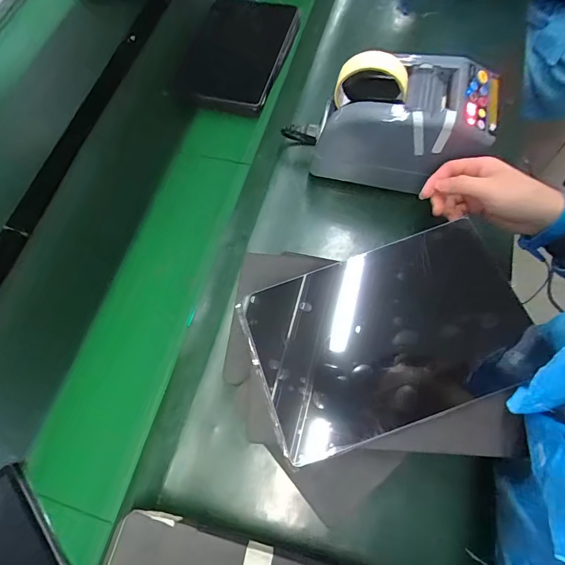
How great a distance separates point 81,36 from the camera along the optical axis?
92.4cm

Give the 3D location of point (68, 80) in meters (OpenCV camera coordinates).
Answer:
(-0.607, -0.572, 1.021)

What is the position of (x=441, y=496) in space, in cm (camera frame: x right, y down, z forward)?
(16.5, 22.2, 37.3)

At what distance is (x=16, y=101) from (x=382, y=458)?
1.287 meters

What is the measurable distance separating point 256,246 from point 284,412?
24.3cm

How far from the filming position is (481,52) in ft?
2.624

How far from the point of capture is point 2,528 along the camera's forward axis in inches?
15.55

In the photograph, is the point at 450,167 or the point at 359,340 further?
the point at 450,167

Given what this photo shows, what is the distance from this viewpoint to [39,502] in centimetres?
40.6

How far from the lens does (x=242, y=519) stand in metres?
0.388

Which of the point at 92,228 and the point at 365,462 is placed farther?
the point at 92,228

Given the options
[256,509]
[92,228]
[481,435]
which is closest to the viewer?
[481,435]

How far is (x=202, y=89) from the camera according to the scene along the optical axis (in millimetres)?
795

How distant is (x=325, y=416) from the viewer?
0.327 meters

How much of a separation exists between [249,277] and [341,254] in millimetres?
147

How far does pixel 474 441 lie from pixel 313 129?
1.431 feet

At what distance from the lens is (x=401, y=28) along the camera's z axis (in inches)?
26.85

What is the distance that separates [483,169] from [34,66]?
1153mm

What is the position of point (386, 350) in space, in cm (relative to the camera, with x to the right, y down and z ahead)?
(9.9, 6.4, 34.3)

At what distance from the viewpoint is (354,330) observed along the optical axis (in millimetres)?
350

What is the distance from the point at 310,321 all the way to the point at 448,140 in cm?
27.0

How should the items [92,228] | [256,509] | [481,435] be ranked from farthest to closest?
[92,228]
[256,509]
[481,435]

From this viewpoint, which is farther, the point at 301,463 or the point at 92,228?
the point at 92,228
